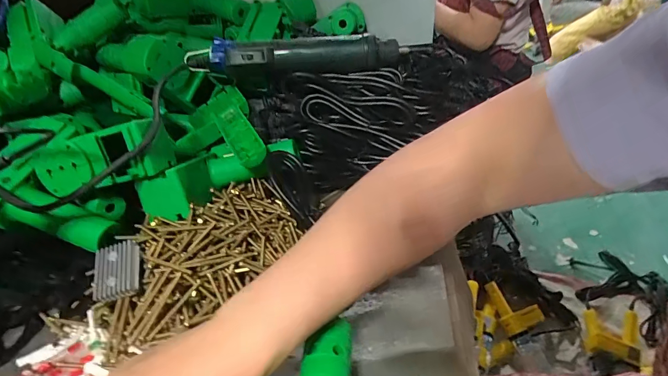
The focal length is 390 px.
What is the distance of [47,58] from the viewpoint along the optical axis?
0.440 metres

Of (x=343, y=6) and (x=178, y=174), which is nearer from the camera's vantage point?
(x=178, y=174)

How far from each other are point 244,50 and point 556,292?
4.096 feet

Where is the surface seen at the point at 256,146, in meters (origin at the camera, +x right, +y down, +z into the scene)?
(-0.083, -0.044, 0.415)

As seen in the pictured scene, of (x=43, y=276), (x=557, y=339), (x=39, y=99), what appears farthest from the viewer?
(x=557, y=339)

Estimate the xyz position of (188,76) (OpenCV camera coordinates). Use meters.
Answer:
(-0.174, -0.133, 0.466)

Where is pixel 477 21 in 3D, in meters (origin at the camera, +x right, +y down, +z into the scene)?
(0.383, -0.442, 1.037)

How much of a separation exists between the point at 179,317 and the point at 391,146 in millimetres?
295

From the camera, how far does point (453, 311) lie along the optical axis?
33.9 cm

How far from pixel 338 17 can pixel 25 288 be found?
0.514 meters

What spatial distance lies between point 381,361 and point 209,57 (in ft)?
1.220

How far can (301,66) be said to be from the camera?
0.466m

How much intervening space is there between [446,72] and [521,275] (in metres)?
1.006

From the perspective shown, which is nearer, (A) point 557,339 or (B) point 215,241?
(B) point 215,241

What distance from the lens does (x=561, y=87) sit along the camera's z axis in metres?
0.228

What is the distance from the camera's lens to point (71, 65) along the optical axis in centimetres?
44.4

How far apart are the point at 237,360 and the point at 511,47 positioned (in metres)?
1.104

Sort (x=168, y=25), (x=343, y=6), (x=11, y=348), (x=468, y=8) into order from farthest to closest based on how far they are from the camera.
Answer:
(x=468, y=8) > (x=343, y=6) > (x=168, y=25) > (x=11, y=348)

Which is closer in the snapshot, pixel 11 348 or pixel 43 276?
pixel 11 348

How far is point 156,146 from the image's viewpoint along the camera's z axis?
0.371m

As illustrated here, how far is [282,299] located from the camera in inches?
8.94

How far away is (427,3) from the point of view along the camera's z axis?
0.782 metres

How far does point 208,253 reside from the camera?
34.8 cm
